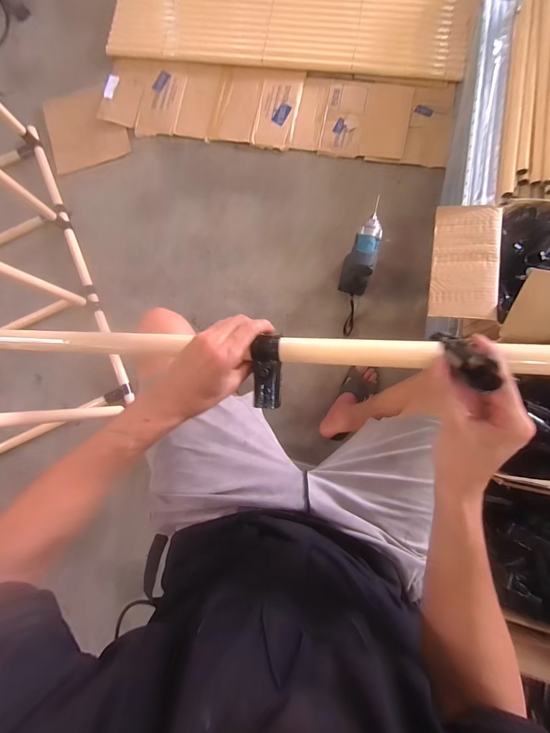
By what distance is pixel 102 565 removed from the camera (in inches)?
37.21

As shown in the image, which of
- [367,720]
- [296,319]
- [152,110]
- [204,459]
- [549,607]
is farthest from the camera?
[152,110]

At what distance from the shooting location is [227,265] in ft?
3.408

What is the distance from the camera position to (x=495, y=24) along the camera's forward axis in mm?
896

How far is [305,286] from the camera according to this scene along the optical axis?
3.300 feet

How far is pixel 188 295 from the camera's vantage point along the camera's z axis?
103.0 cm

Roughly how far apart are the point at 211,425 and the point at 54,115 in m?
1.257

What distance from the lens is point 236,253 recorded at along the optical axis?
40.89 inches

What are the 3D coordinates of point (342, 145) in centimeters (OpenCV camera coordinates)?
(21.6, -70.7, 104.6)

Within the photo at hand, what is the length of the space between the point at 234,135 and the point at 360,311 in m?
0.715

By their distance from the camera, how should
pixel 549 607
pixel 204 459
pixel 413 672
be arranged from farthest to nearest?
pixel 549 607 → pixel 204 459 → pixel 413 672

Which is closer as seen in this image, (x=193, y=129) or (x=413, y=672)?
(x=413, y=672)

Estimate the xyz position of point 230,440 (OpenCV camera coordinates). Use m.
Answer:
(-0.070, 0.115, 0.507)

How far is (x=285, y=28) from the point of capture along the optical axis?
3.565 feet

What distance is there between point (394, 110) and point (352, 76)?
0.188m

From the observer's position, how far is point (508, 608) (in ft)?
2.232

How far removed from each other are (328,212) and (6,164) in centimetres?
104.6

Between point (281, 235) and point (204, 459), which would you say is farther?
point (281, 235)

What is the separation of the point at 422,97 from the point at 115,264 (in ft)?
3.682

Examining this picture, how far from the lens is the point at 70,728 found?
0.654 feet

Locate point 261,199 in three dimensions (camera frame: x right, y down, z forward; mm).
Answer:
(-44, -537, 1052)

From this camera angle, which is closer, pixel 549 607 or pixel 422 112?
pixel 549 607

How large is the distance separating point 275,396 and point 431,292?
531 mm
